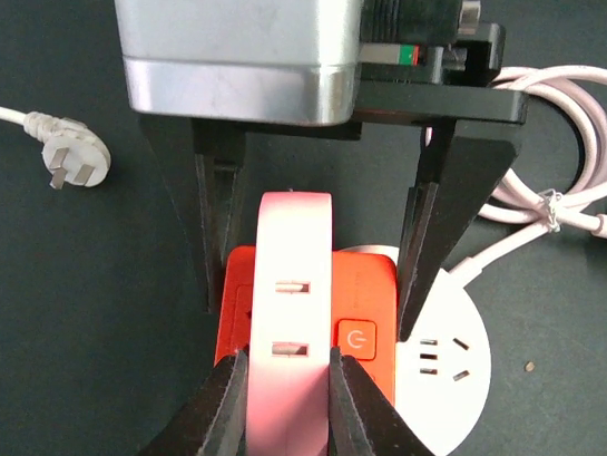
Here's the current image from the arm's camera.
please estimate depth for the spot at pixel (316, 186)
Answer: ~25 centimeters
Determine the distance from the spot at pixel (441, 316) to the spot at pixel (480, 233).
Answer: ~7 centimeters
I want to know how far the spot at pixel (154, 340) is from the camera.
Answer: ~23 centimeters
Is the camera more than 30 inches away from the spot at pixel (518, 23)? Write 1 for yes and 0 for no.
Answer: 0
